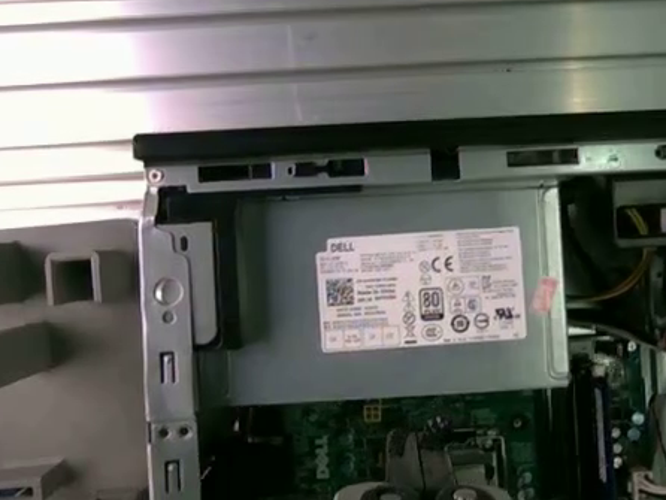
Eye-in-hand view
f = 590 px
Where along the depth axis is the point at [135, 190], counting from the camera, in metres? Return JSON. Answer: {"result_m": 0.39}
How far does the point at [380, 357] lie from the point of view of this shot, in metres? Return JSON. Answer: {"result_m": 0.22}
Which would the camera see as farther away: the point at [90, 170] or the point at [235, 273]? Return JSON. Answer: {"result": "point at [90, 170]"}
How far from the point at [235, 273] is the point at [380, 357], in metres? Return JSON. Answer: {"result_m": 0.06}
Give me the range from the camera to the point at [665, 273]. Answer in metres. Return JSON. Answer: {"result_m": 0.35}
Depth estimate for the point at [663, 417], please. Answer in metres. Return JSON. Answer: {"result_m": 0.37}
